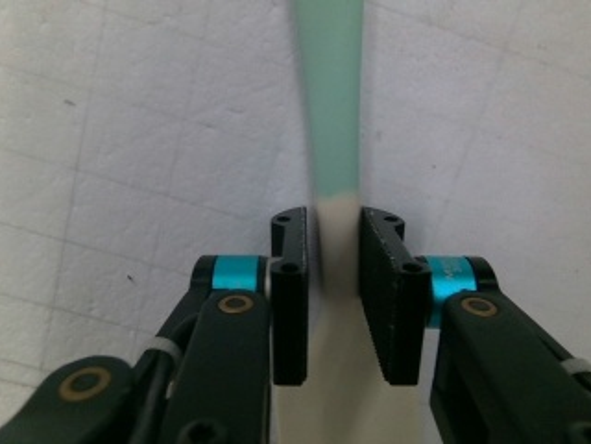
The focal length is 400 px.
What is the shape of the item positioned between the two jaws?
It is long and narrow, and it widens toward the bottom of the photo.
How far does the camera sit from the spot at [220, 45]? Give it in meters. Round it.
0.10 m
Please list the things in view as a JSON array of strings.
["black gripper with two jaws", "long green and beige object", "pale surface with faint lines"]
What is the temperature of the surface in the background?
The temperature of the surface cannot be determined from the photo.
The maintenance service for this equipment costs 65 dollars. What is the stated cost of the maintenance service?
The stated cost of the maintenance service is 65 dollars.
